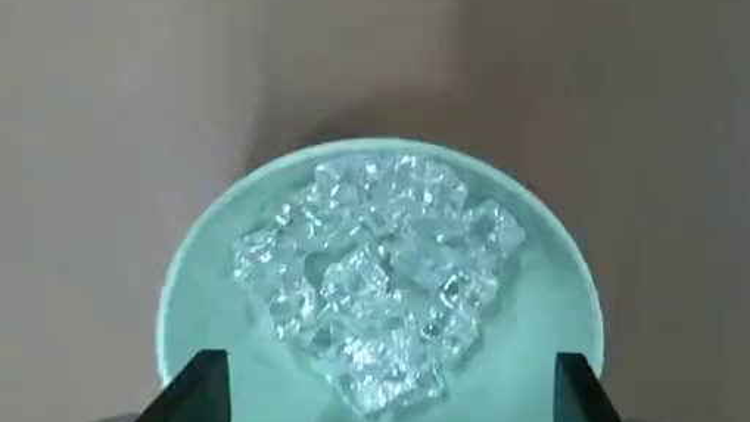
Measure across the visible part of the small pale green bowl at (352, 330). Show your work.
Real size ~ 13.2 cm
Opposite edges: (156, 330), (601, 330)
Apparent size = 601 - 156 = 445 px
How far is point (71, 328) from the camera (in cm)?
22.4
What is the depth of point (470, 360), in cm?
21.1
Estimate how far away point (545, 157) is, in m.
0.211
